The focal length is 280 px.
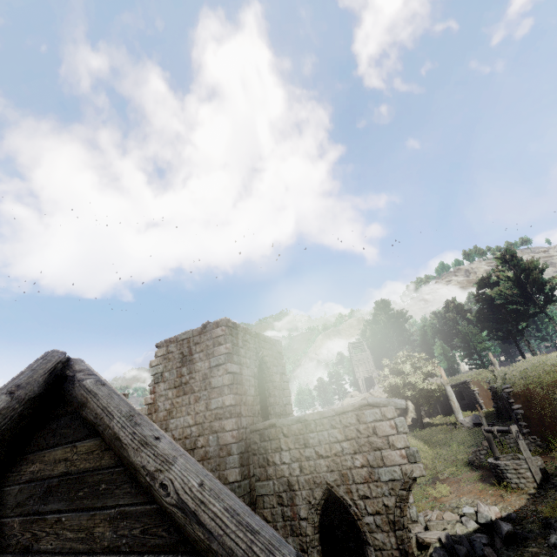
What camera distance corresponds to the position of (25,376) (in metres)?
3.40

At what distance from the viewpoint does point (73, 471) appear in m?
3.36

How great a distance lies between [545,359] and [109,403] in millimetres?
22399

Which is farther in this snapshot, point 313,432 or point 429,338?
point 429,338

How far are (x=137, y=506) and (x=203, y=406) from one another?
9477 millimetres

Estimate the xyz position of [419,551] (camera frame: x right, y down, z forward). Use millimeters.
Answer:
(4971, 9590, 9789)

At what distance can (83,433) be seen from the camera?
3.50 m

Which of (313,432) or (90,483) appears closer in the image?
(90,483)

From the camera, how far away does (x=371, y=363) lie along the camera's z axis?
47.9m

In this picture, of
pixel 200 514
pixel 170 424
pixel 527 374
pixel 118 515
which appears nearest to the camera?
pixel 200 514

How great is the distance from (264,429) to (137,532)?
9.36 m

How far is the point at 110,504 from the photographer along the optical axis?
2908mm

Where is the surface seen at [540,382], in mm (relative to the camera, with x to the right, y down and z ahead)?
(13675, 5438, 14562)

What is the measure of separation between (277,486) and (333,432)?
2895 millimetres

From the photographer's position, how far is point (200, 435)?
36.4ft

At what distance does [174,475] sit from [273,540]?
1.02m

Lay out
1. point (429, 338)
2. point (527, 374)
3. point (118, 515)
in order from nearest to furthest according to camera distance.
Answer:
point (118, 515) < point (527, 374) < point (429, 338)

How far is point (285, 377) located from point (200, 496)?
47.6ft

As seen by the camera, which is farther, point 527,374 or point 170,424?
point 527,374

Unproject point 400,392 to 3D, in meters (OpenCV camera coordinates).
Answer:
(12.59, 11.78, 28.67)

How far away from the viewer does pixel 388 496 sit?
8.73m

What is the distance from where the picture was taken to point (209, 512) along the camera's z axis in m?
2.23

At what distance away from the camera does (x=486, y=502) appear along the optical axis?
444 inches
